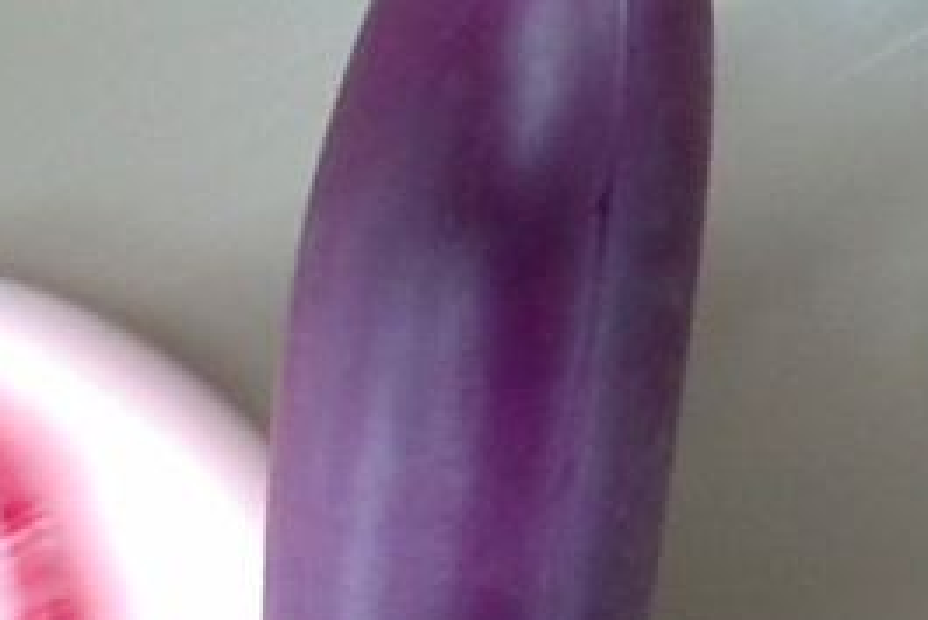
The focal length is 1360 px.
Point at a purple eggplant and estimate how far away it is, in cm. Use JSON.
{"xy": [506, 208], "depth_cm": 10.3}
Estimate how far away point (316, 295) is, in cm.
11.7
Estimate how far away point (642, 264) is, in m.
0.107
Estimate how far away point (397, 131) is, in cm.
10.8
